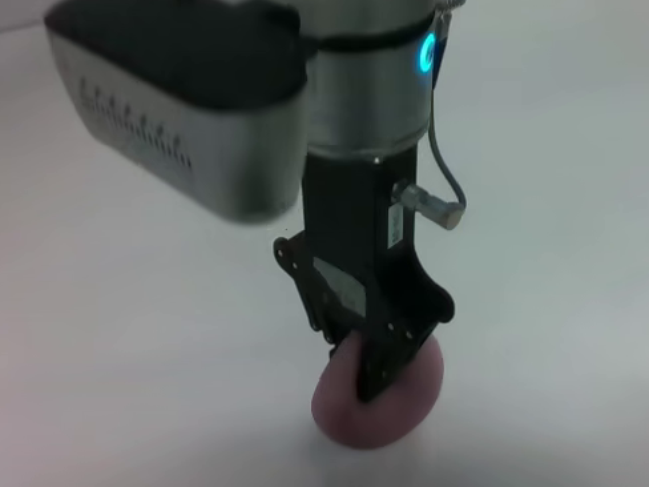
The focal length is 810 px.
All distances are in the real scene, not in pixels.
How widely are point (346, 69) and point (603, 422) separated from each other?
10.98 inches

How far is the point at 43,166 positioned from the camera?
1.901ft

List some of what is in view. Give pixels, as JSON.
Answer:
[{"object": "peach", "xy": [389, 415]}]

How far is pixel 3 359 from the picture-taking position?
52.0 cm

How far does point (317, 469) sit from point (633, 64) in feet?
1.09

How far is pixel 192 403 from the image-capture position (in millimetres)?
489

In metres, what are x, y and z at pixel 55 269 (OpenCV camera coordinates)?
(-0.176, 0.017, 0.541)

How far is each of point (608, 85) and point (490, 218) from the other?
0.12 meters

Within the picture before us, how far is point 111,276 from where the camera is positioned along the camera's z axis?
20.94 inches

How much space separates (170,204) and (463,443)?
0.24 meters

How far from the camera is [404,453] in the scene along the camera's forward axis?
460 mm

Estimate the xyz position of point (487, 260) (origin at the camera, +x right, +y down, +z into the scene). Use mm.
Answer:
(100, 10, 498)

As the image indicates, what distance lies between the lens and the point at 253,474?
0.47 m

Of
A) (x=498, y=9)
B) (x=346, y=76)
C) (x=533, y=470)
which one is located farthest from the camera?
(x=498, y=9)

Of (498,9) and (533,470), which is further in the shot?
(498,9)

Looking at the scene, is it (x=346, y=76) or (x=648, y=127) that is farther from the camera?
(x=648, y=127)

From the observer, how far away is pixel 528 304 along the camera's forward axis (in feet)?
1.59

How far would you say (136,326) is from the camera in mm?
515
